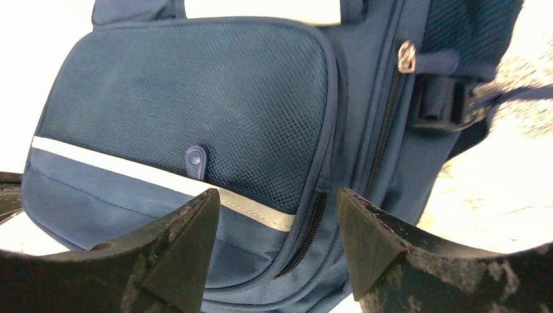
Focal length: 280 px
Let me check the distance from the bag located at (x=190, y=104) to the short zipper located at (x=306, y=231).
Best guess: 0.101 m.

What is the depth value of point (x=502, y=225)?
Roughly 0.209 m from the viewpoint.

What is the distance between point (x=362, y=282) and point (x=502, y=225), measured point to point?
0.177 m

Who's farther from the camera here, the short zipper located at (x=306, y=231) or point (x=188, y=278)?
The farther one is the short zipper located at (x=306, y=231).

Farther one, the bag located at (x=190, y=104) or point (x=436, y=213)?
It's point (x=436, y=213).

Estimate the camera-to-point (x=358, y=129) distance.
Its depth is about 0.152 m.

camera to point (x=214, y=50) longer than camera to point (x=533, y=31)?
no

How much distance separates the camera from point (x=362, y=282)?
Point (x=362, y=282) sits about 0.099 m away.

